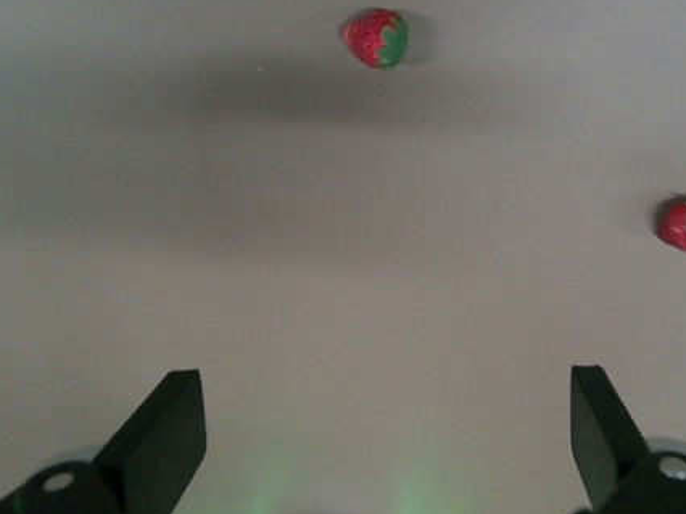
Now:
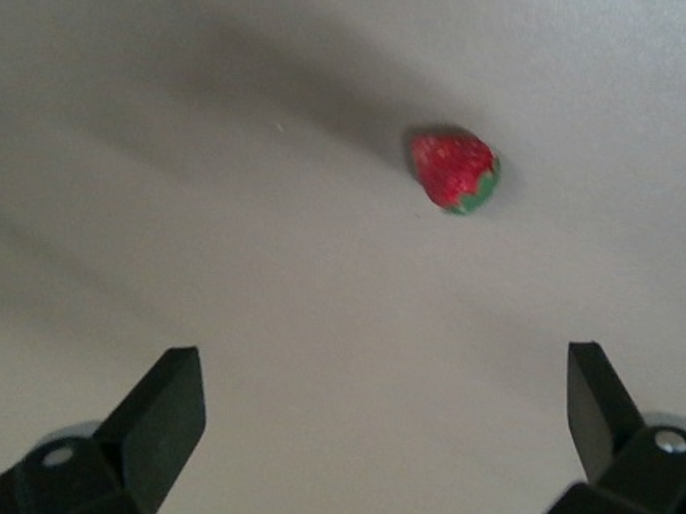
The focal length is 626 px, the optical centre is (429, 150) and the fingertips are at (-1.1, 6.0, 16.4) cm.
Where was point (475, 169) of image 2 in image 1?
[377, 30]
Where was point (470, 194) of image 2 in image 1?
[383, 47]
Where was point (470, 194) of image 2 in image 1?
[383, 47]
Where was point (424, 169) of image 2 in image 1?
[352, 47]
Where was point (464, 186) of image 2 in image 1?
[375, 44]
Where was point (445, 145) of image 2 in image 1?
[356, 24]
